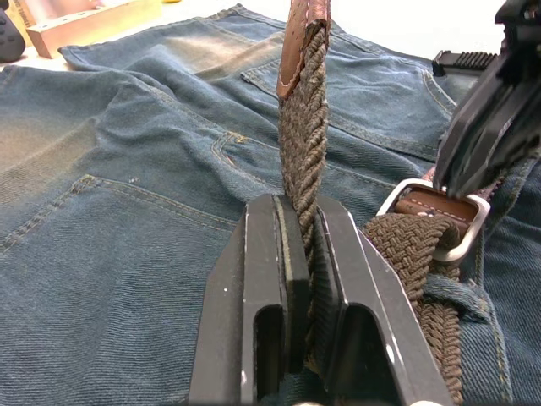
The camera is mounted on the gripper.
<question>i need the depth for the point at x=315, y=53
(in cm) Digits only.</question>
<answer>7.7</answer>
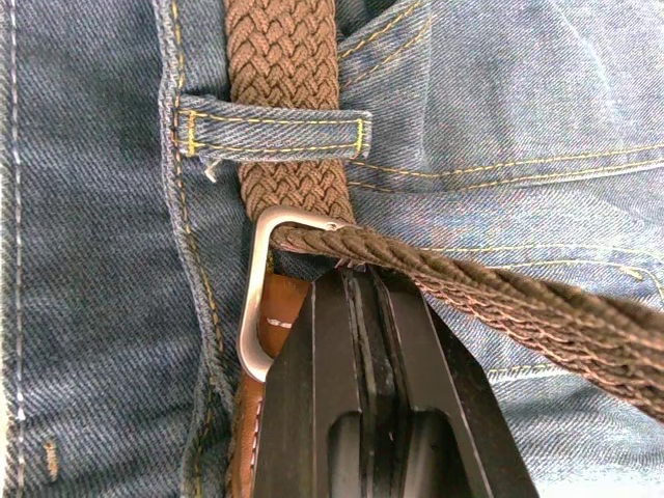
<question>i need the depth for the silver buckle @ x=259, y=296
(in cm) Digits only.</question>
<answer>8.8</answer>
